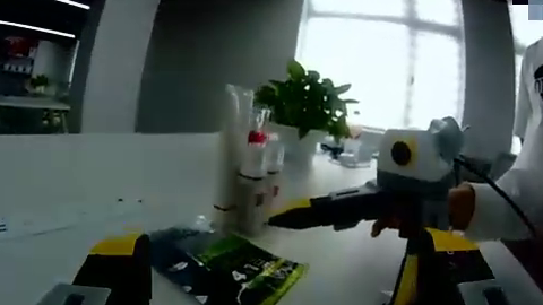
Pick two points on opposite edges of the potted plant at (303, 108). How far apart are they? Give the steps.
Real span ≈ 29.1 cm
Endpoints: (274, 127), (341, 85)
Apparent span = √((341 - 274)² + (127 - 85)²) = 79 px
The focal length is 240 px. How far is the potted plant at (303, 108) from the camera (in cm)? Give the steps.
Distance from the camera = focal length · real span / apparent span = 240 · 29.1 / 79 = 88.4 cm
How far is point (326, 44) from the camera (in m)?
2.355
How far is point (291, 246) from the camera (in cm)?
27.8
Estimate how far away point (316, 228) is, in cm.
33.9
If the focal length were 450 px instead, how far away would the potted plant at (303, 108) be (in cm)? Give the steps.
Distance from the camera = focal length · real span / apparent span = 450 · 29.1 / 79 = 165.8 cm
